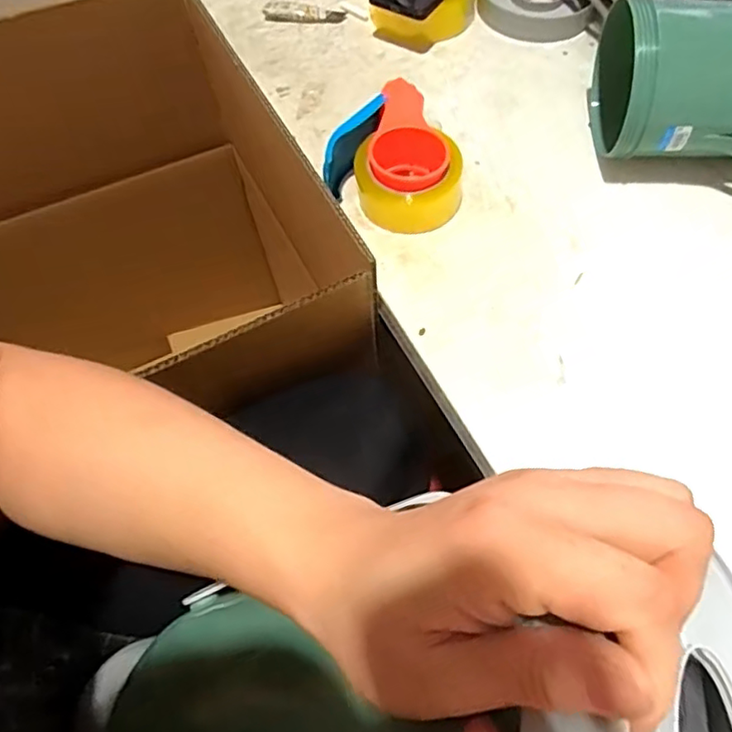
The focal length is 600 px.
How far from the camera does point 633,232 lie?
1.906 ft

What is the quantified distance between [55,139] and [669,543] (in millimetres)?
1000

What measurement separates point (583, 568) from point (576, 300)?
1.396 feet

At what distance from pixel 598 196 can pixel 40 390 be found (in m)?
0.540

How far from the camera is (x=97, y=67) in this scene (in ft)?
2.660

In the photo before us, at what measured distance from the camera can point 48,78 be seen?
83.9cm

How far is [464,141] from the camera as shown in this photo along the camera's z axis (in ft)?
2.173

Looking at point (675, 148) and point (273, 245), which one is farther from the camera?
point (273, 245)

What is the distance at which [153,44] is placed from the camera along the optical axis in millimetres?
791

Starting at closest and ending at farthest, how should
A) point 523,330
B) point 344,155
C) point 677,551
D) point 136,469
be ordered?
point 677,551 → point 136,469 → point 523,330 → point 344,155

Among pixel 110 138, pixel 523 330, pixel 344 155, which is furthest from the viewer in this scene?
pixel 110 138

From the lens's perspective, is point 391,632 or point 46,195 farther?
point 46,195

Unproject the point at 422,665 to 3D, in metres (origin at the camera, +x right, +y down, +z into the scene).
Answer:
(0.017, 0.085, 0.176)

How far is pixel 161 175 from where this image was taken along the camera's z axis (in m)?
0.922

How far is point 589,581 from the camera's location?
156 mm

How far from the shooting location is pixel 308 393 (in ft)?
1.698

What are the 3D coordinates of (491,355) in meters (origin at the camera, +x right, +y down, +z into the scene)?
(0.113, -0.010, 0.524)

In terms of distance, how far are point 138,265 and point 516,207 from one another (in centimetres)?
64.9

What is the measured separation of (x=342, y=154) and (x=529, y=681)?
1.761ft

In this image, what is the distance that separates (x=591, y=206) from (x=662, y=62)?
0.148 m

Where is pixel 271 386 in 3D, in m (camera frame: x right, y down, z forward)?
(-0.077, 0.016, 0.521)

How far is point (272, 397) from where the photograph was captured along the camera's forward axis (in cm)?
51.9

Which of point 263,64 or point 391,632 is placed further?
point 263,64
